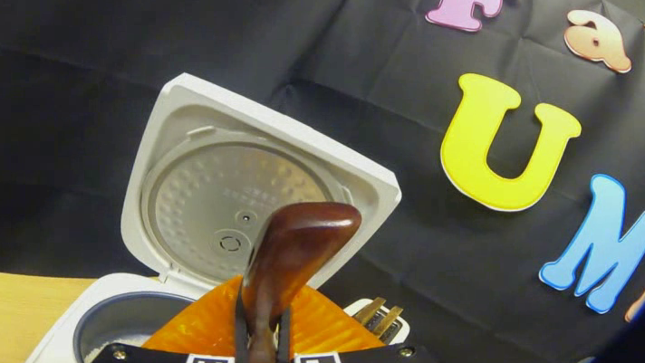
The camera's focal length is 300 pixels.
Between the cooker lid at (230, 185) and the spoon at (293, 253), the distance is 6.5 inches.
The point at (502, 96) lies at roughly 24.2 inches from the camera.
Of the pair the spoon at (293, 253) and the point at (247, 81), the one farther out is the point at (247, 81).
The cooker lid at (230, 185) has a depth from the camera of 9.3 inches.
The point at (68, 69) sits 15.8 inches from the camera.
